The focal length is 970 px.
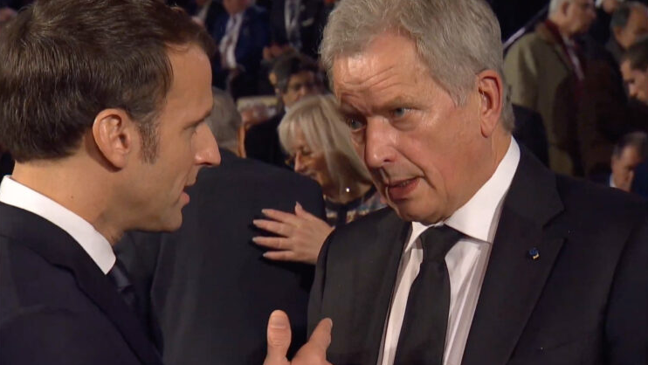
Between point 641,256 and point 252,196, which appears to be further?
point 252,196

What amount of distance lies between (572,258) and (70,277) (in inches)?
34.3

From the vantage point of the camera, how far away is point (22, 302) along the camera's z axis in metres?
1.33

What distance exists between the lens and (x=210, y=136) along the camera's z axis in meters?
1.80

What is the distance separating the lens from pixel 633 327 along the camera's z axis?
1.59 meters

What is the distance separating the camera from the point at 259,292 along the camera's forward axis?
241 centimetres

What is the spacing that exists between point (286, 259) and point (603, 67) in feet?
11.2

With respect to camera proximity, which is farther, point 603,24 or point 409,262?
point 603,24

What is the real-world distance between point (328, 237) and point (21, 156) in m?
0.74

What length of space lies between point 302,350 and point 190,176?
0.38 metres

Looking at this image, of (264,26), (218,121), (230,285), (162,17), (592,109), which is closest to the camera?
(162,17)

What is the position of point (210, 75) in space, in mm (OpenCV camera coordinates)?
(-207, -194, 1751)

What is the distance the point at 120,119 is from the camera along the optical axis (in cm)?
158

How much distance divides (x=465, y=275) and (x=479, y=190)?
0.53ft

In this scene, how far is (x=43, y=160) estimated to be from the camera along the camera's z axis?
1.56 m

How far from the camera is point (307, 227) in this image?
97.0 inches

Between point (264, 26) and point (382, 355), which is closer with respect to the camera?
point (382, 355)

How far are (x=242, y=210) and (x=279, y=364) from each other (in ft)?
2.67

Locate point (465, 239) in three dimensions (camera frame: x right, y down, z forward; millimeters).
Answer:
(269, 109, 1840)

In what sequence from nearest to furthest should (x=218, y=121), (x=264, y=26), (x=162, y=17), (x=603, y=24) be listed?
(x=162, y=17), (x=218, y=121), (x=603, y=24), (x=264, y=26)

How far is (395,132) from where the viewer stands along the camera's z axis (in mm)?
1792

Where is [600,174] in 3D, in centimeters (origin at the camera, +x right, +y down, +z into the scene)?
(151, -5, 526)

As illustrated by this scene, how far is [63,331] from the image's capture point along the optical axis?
4.38ft
